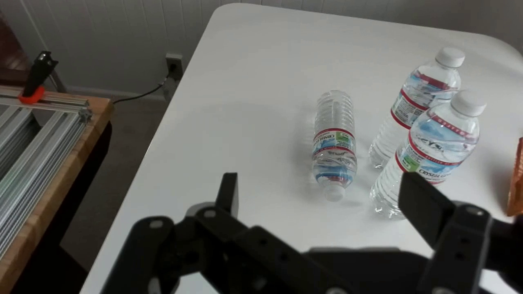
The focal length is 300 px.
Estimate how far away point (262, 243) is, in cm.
9.0
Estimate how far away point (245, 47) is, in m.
0.67
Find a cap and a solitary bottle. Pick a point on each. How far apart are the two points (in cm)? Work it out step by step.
Cap: at (451, 55), depth: about 34.2 cm
Solitary bottle: at (335, 164), depth: about 40.4 cm
Difference across the image: about 17.3 cm
Depth difference = 40.4 - 34.2 = 6.2 cm
Straight-line distance = sqrt(difference across the image^2 + depth difference^2) = sqrt(17.3^2 + 6.2^2) = 18.4 cm
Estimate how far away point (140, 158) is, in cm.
136.4
